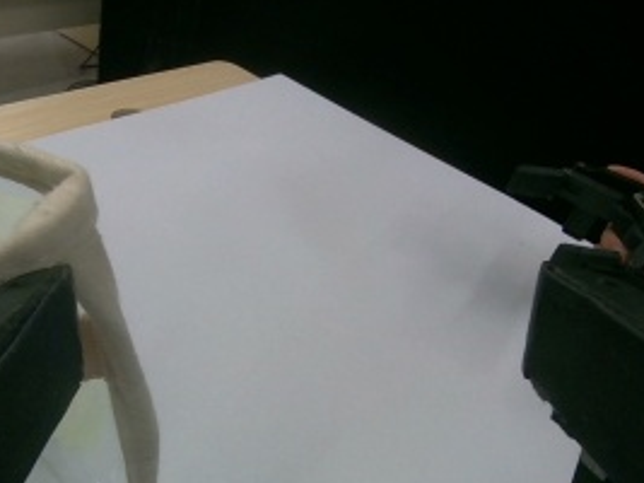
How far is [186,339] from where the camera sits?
34.1cm

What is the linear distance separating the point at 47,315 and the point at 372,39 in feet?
3.966

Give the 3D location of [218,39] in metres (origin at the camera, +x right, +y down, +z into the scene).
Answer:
(-0.314, -0.604, 1.557)

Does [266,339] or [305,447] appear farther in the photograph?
[266,339]

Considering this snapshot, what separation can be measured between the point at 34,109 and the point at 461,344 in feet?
1.585

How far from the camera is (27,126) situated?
501 mm

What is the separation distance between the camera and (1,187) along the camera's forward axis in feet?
1.281

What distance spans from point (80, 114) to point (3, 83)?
62.72 inches

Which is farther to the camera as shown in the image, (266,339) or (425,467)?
(266,339)

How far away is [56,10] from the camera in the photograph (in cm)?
164.7

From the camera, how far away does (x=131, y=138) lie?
1.655ft

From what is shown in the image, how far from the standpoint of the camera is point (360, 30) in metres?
1.202

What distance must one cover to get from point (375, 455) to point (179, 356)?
0.136m

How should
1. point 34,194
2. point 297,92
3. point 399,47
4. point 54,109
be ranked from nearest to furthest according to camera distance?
point 34,194 < point 54,109 < point 297,92 < point 399,47

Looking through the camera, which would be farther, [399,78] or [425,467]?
[399,78]

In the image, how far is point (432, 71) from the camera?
1.093m

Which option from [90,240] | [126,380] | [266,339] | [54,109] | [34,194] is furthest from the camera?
[54,109]

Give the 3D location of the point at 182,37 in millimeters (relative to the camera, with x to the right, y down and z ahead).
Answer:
(-432, -627, 1580)

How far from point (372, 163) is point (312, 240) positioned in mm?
184

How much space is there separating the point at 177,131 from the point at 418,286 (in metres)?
0.292

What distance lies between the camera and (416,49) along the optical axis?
1113mm

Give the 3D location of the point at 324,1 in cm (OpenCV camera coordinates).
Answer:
(0.1, -56.4, 125.4)

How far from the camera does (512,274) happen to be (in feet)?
1.737
